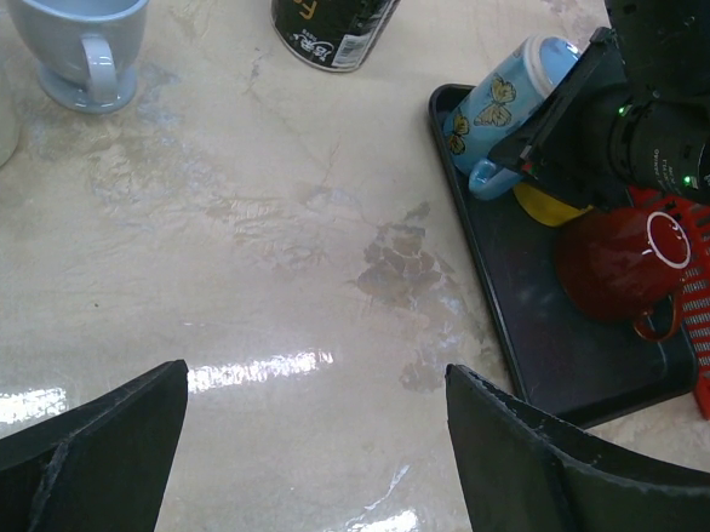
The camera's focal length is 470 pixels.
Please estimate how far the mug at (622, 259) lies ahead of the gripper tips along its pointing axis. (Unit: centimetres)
Looks like 22.3 cm.

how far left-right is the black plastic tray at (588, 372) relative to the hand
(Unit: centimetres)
Looks like 24.4 cm to the right.

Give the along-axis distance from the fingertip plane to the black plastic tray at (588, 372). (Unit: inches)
Looks like 6.3 in.

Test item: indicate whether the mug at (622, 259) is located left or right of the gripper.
Hmm, right.

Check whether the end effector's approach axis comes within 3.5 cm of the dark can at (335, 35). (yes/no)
Yes

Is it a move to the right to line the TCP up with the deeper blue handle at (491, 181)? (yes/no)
Yes

